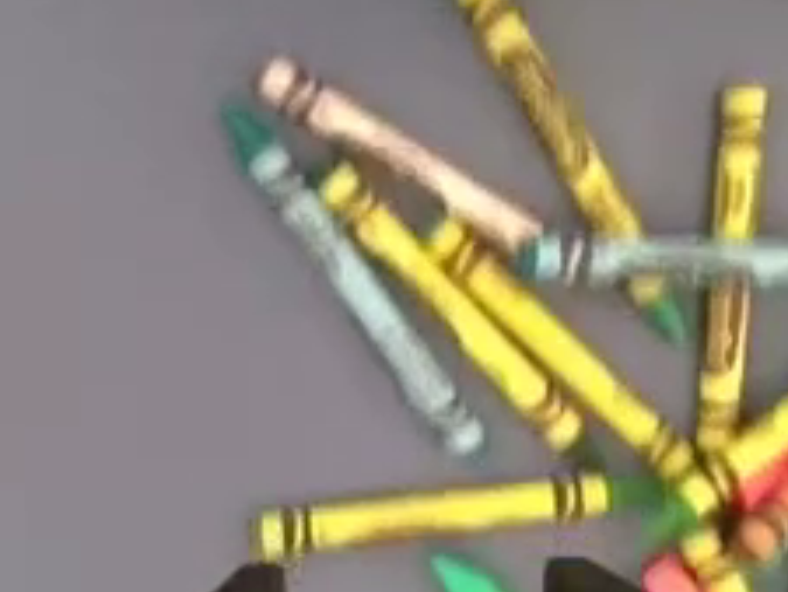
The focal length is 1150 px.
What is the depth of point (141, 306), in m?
0.247
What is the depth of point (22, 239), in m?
0.244
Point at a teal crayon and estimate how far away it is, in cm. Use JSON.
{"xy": [425, 383], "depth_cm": 24.5}
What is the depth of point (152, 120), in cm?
23.8
